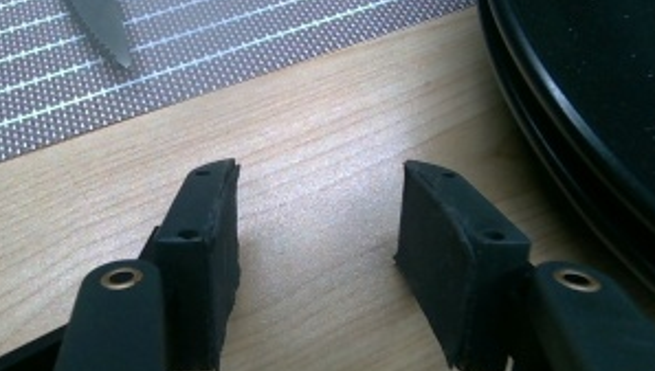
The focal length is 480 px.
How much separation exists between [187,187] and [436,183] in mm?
45

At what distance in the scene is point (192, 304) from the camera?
71 millimetres

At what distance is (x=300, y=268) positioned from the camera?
11.1 centimetres

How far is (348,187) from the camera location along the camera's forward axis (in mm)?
122

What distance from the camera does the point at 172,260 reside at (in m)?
0.07

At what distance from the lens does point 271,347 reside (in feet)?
0.34

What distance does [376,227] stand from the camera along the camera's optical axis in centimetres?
11.8

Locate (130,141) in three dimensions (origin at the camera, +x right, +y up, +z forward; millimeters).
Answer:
(-53, 12, 123)

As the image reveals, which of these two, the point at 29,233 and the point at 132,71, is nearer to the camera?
the point at 29,233

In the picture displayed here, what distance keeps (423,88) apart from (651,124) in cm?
5.4

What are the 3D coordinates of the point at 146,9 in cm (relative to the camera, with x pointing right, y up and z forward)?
(-5.8, 5.7, 14.7)

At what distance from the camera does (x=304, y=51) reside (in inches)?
5.62

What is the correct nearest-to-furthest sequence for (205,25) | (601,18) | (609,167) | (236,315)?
(609,167)
(236,315)
(601,18)
(205,25)

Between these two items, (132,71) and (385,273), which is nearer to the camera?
(385,273)

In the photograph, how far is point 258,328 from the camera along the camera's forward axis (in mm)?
104

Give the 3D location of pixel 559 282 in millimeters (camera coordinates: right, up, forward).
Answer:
(31, -13, 68)

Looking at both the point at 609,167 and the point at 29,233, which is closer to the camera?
the point at 609,167

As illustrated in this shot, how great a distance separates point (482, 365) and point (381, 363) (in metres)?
0.03

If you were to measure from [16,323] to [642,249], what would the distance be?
0.405 ft

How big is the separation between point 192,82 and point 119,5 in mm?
42

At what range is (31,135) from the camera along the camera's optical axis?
12.2 cm

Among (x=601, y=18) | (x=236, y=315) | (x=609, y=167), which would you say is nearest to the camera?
(x=609, y=167)
